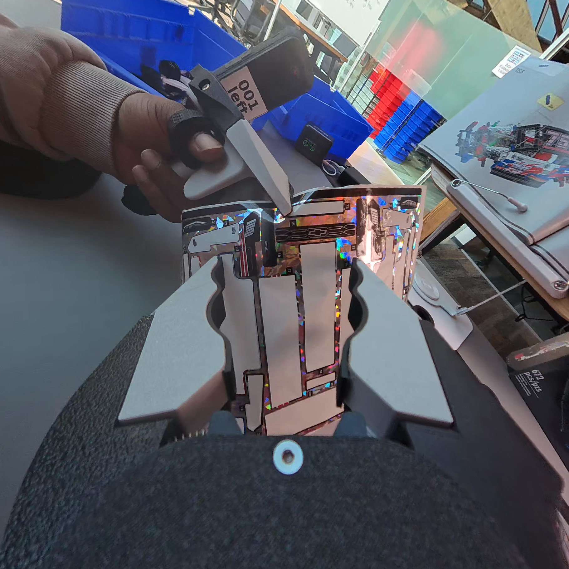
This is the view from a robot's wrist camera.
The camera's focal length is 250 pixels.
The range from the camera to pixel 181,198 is 20 cm.
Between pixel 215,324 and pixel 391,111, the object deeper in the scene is pixel 391,111.
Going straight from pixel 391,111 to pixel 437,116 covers 80 cm.
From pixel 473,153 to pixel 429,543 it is 49 cm.
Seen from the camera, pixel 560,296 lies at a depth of 31 cm.
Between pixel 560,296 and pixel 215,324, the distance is 43 cm.
